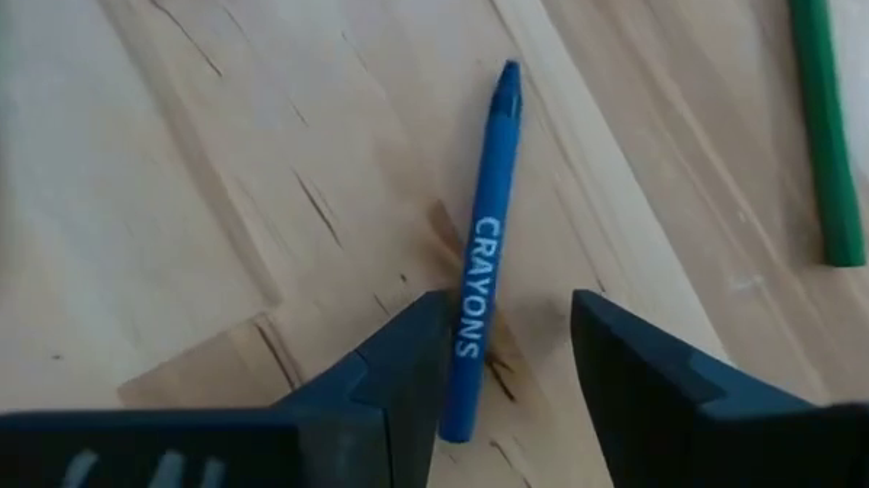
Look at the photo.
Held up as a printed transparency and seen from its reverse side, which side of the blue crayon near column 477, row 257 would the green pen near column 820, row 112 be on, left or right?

Left

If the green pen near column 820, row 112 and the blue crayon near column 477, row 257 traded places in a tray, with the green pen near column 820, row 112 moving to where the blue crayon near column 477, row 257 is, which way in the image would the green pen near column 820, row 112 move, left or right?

Left

